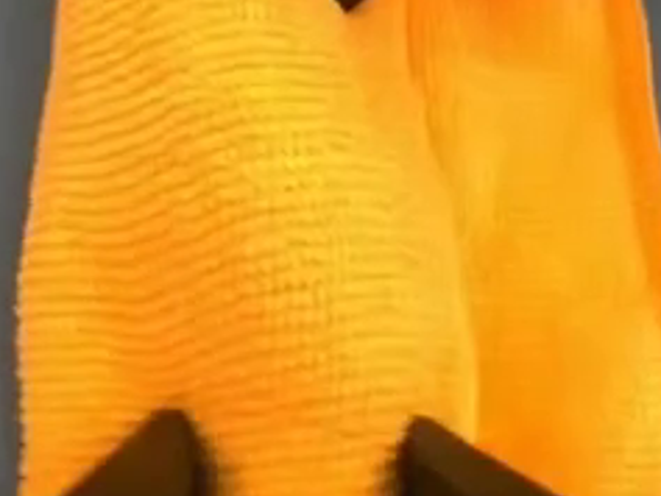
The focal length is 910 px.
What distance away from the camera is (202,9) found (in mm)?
103

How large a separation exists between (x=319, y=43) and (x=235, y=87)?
1.3 centimetres

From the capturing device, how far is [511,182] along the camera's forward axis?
0.136 m

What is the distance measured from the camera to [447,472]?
89 millimetres

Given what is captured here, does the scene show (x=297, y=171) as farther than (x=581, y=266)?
No

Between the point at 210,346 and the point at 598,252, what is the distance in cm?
6.6

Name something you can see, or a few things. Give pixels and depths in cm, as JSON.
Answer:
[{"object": "roll", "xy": [294, 491], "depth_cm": 9.1}]

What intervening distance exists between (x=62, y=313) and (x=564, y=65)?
0.089 meters

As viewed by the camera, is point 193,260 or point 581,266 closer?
point 193,260

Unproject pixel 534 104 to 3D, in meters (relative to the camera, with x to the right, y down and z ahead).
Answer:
(0.030, -0.021, 0.142)

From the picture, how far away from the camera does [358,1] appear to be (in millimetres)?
119

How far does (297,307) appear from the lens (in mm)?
94

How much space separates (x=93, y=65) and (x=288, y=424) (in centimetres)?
4.8

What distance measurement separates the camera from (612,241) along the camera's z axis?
0.139m

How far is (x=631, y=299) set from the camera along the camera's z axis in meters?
0.136

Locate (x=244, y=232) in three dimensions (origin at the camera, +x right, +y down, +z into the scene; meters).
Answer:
(-0.010, -0.002, 0.096)

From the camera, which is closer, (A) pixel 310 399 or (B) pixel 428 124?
(A) pixel 310 399

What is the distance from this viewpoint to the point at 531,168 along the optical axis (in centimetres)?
13.8
